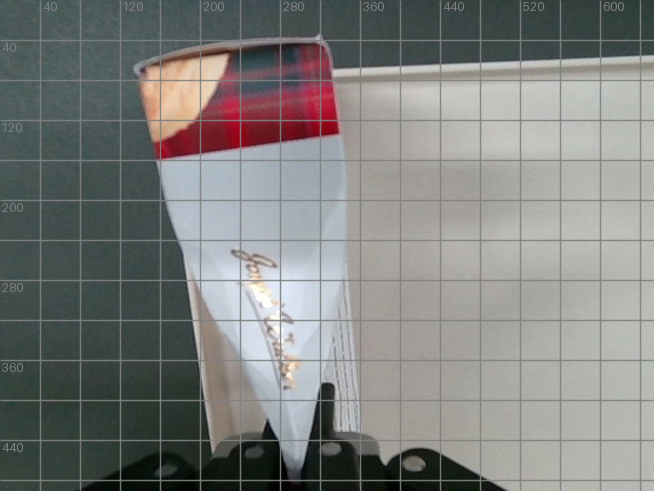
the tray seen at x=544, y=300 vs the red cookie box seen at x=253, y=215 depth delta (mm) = 139
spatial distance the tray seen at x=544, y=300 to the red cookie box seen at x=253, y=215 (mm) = 192
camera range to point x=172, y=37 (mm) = 210
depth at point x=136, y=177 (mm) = 221
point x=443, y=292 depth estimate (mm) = 248
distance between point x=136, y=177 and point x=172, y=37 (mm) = 60
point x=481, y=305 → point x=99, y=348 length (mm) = 184
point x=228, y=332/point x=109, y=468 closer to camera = point x=228, y=332
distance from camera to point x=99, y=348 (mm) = 236
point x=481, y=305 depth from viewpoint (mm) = 252
